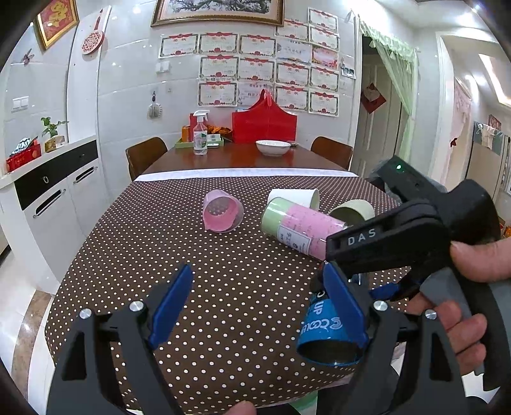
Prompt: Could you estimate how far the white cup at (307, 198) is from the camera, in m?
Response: 0.338 m

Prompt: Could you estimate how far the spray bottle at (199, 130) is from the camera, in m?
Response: 0.846 m

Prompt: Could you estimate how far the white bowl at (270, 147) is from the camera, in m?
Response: 0.864 m

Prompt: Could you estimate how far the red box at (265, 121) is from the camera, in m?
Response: 1.158 m

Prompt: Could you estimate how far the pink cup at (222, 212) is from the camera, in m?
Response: 0.342 m

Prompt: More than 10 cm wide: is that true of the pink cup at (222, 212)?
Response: nope

